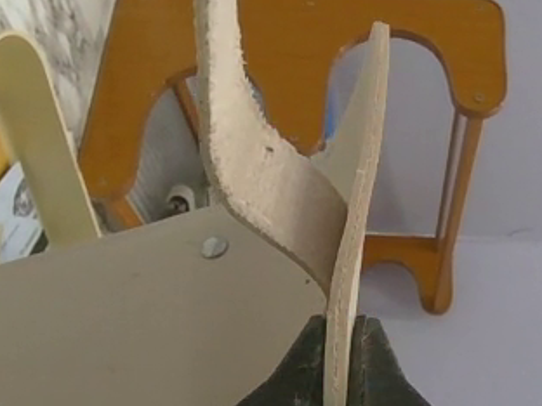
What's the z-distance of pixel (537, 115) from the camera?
32.1 in
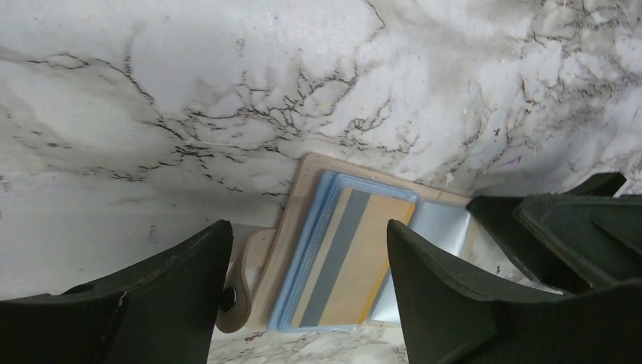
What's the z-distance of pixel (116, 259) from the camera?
5.4 in
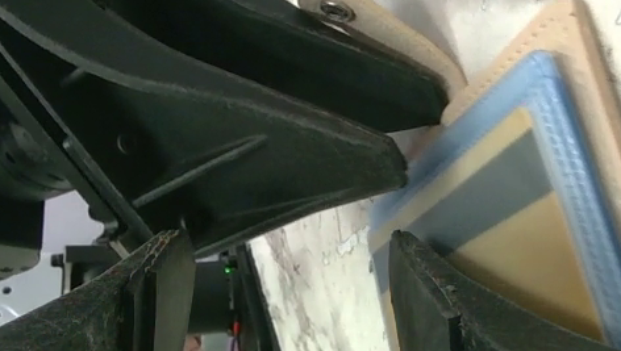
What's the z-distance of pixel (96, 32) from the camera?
5.7 in
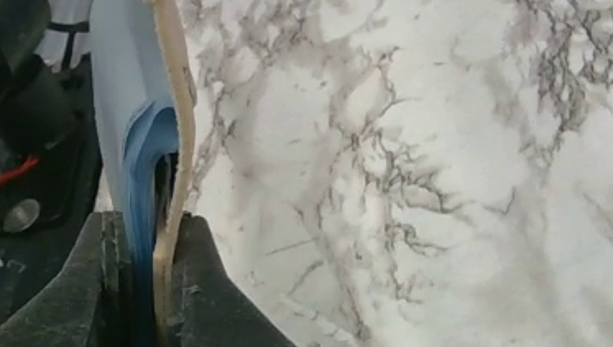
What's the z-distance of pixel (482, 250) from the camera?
14.5 in
